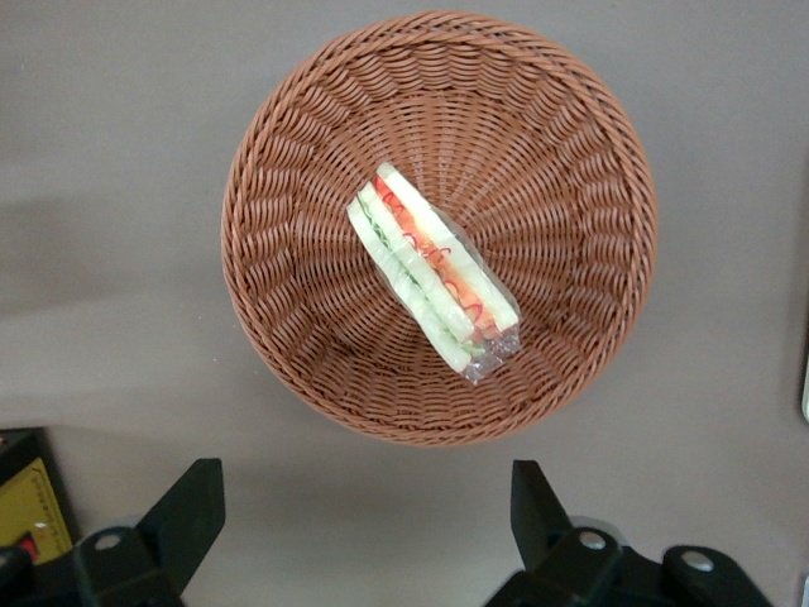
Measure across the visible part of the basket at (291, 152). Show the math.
Real size: about 28.7 cm
Opposite edges: (221, 229), (655, 229)
Size in the image = 655 - 221 = 434 px
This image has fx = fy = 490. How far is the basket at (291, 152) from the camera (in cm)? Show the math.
Distance from the camera = focal length * real size / size in the image = 490 * 28.7 / 434 = 32.4 cm
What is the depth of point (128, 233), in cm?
38.4
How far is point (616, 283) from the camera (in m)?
0.340
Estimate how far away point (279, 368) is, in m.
0.362
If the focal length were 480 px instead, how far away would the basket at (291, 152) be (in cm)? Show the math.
Distance from the camera = focal length * real size / size in the image = 480 * 28.7 / 434 = 31.7 cm
